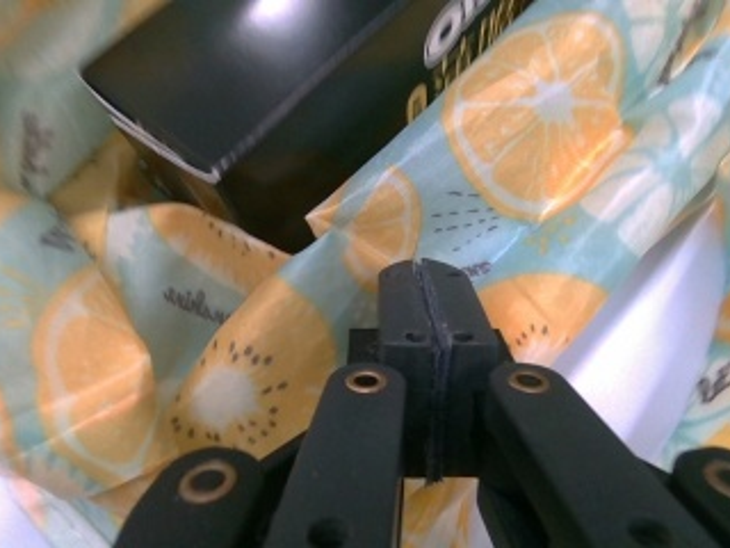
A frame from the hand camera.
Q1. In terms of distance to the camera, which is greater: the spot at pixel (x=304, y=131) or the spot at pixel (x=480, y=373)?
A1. The spot at pixel (x=304, y=131)

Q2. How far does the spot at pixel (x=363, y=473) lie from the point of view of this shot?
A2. ~55 millimeters

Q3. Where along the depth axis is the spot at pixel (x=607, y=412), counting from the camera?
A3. ~114 millimeters

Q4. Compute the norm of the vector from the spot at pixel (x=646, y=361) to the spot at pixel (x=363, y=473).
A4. ~92 millimeters

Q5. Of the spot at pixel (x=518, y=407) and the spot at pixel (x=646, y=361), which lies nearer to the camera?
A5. The spot at pixel (x=518, y=407)

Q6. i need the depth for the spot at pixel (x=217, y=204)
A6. ~103 millimeters

